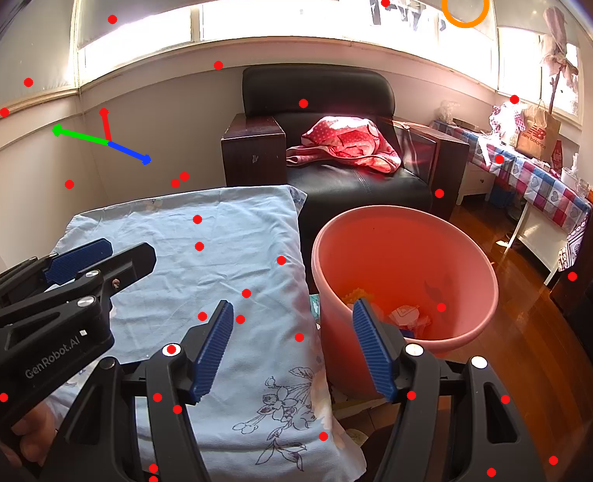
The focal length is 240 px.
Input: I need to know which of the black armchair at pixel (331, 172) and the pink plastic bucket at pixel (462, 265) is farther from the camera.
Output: black armchair
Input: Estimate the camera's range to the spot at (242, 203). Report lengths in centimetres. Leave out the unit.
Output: 41.4
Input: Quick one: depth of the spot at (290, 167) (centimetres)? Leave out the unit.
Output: 87.1
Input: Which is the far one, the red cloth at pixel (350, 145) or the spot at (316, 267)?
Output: red cloth at pixel (350, 145)
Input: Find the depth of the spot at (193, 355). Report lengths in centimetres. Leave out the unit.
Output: 7.2
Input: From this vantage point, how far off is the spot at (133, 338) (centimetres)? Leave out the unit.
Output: 19.7
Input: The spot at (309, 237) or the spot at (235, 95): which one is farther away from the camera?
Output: spot at (235, 95)
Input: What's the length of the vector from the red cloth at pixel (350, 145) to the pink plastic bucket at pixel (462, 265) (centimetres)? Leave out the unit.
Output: 76.2
